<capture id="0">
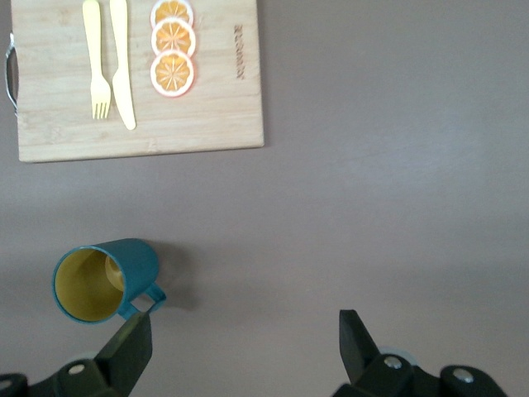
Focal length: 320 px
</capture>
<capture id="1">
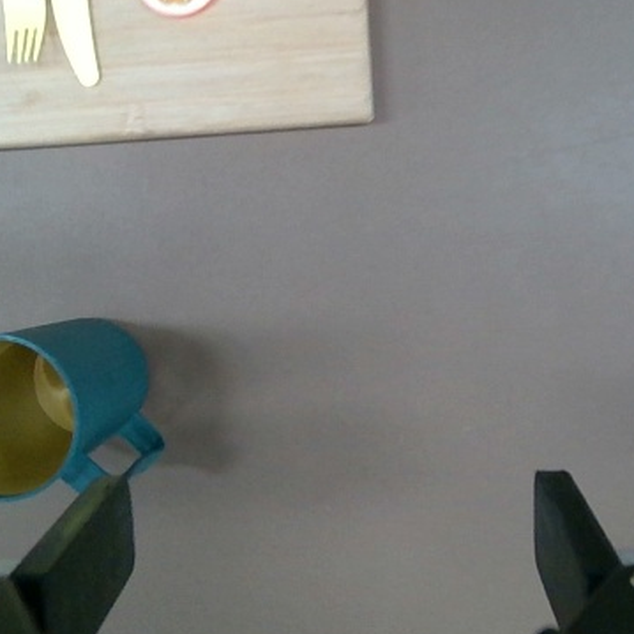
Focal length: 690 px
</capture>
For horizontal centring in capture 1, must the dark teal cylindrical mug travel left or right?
right
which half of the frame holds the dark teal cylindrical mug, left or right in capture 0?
left
